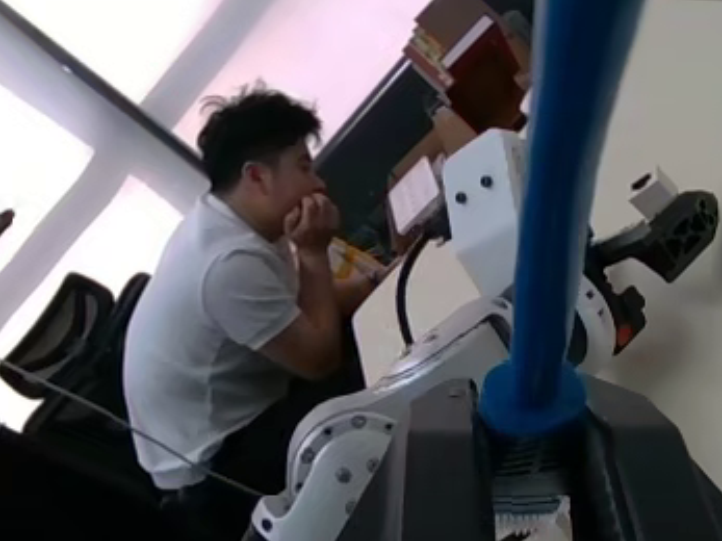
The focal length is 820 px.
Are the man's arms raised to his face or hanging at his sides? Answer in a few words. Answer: A hand raised to his face
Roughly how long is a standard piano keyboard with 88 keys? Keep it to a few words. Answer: About 1.2 metres
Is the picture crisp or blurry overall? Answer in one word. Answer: Blurry
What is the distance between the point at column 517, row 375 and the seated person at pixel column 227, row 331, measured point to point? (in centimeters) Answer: 101.4
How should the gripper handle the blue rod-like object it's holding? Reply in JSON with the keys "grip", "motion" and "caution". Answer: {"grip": "firm and steady, without crushing it", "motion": "slow and smooth", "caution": "keep the long end clear of the person and the other robot parts"}
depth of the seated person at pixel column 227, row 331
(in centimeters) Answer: 107.8
